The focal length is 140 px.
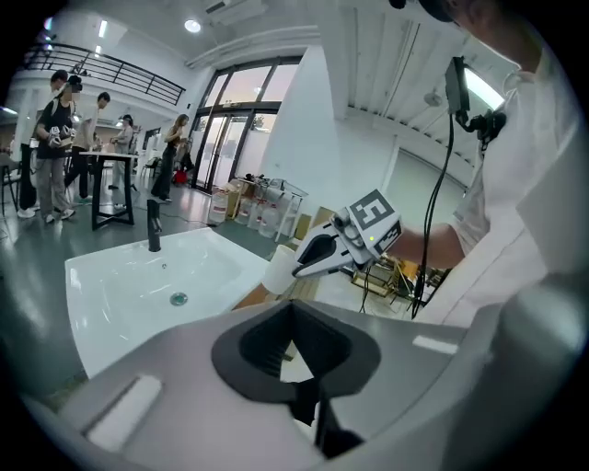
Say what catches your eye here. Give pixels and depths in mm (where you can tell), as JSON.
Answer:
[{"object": "basin", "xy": [155, 285]}, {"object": "cup", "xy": [279, 269], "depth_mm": 238}]

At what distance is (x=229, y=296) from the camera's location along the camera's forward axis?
1.107 ft

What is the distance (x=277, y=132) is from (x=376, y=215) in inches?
115.53

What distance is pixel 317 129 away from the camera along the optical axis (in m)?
2.139

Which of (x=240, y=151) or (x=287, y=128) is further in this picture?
(x=240, y=151)

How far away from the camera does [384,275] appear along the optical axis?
2.108m

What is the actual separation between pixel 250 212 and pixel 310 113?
2168mm

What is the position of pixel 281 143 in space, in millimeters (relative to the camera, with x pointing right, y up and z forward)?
(-230, 1721, 2367)

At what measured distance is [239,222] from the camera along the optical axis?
234.7 centimetres

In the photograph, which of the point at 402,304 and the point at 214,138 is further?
the point at 214,138

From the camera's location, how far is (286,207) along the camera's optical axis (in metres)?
2.162

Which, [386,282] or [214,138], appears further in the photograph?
[214,138]

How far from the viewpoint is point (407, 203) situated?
6.801 ft

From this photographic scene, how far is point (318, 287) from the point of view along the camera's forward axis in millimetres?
1828

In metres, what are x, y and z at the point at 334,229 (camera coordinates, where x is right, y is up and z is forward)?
(0.071, 0.006, 0.234)

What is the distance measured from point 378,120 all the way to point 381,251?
2836mm

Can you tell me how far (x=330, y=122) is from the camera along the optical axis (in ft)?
6.727

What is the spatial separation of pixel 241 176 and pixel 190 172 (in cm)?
201.8
